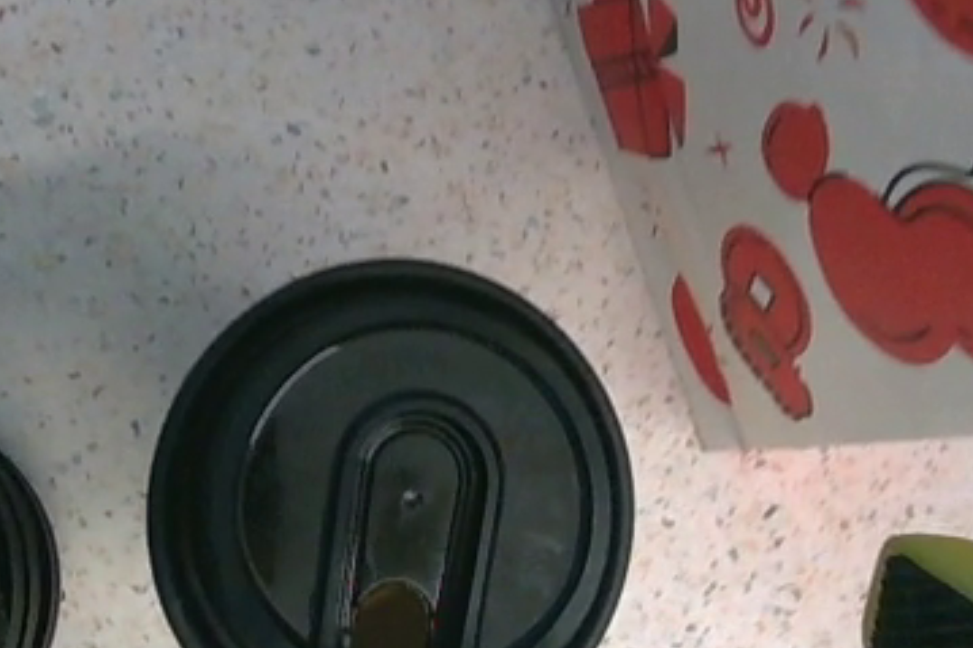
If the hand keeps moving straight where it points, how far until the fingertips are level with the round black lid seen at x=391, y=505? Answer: 69 mm
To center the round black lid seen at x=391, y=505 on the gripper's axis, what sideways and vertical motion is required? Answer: 6 mm left, 55 mm down
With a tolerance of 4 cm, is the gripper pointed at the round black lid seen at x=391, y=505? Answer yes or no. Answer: No
